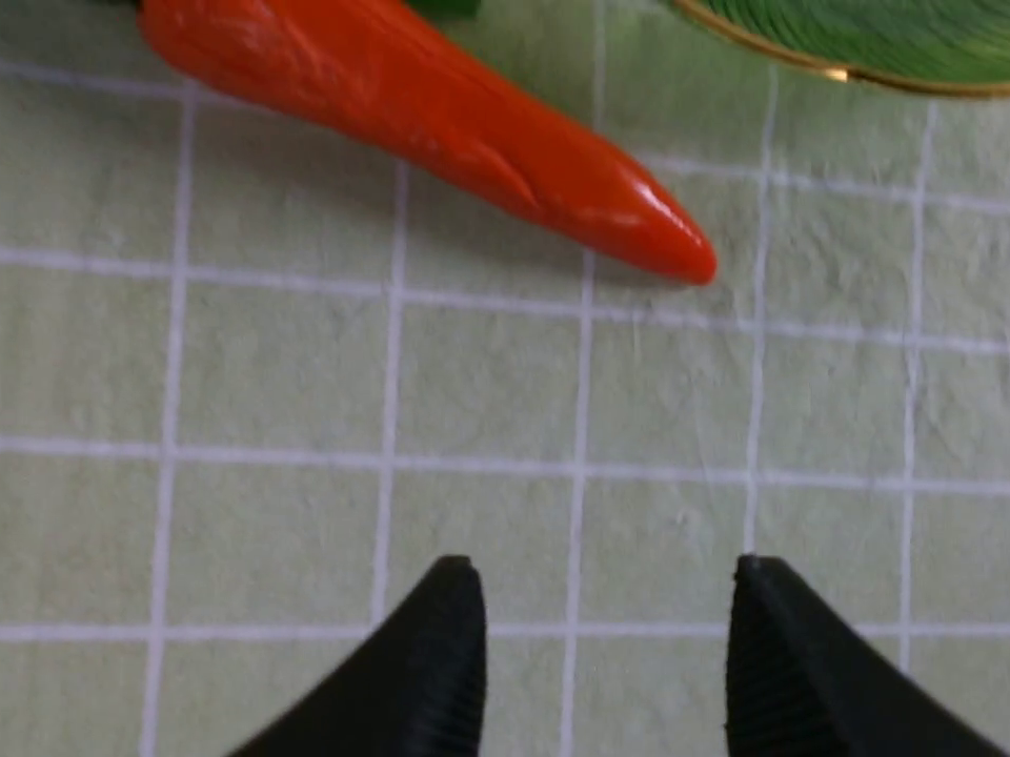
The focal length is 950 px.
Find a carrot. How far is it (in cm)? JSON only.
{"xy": [340, 61], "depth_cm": 19.5}
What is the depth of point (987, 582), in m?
0.272
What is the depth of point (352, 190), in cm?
22.5
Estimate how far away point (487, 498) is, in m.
0.232
